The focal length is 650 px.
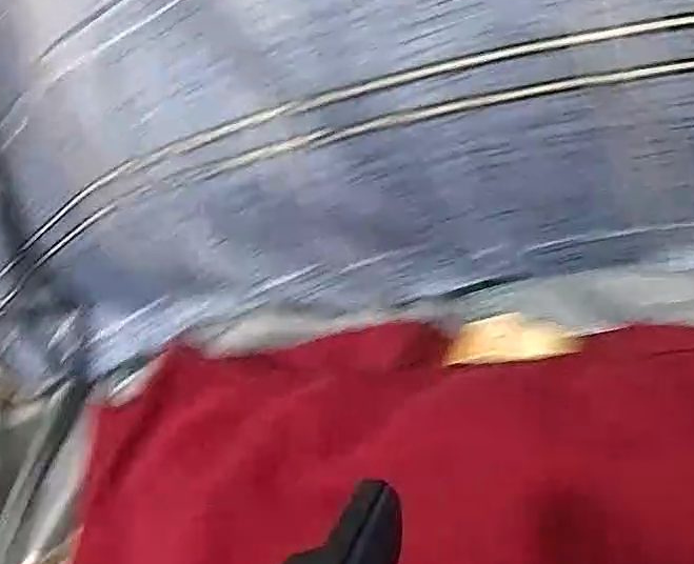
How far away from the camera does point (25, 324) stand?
430 mm

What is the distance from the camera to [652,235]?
0.741 ft

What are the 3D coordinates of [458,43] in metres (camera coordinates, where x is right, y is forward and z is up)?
(0.036, 0.219, 0.085)

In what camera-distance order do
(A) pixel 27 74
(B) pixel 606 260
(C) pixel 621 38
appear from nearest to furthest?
(C) pixel 621 38 < (B) pixel 606 260 < (A) pixel 27 74

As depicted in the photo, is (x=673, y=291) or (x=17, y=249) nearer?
(x=673, y=291)

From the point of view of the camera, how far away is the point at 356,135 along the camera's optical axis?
0.26 m

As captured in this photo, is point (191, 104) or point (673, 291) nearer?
point (673, 291)

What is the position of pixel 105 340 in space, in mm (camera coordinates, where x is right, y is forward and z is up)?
(-168, 423, -36)

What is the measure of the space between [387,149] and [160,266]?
168mm

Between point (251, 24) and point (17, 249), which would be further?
point (17, 249)

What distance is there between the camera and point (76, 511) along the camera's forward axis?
32.1 centimetres

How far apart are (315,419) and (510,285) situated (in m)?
0.10

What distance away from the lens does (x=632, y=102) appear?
20.0cm

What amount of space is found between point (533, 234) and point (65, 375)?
13.12 inches

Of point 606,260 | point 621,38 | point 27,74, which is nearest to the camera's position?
point 621,38

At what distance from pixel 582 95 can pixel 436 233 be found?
0.09 metres

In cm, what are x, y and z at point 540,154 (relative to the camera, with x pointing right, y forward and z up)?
(6.9, 22.8, 4.8)

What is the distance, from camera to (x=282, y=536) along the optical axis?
188mm

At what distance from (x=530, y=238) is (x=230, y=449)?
0.466 ft

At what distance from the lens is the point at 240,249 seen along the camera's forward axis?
1.069 ft

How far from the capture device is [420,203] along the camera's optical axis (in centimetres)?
26.4

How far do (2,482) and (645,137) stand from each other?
16.25 inches

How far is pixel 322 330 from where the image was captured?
11.67 inches
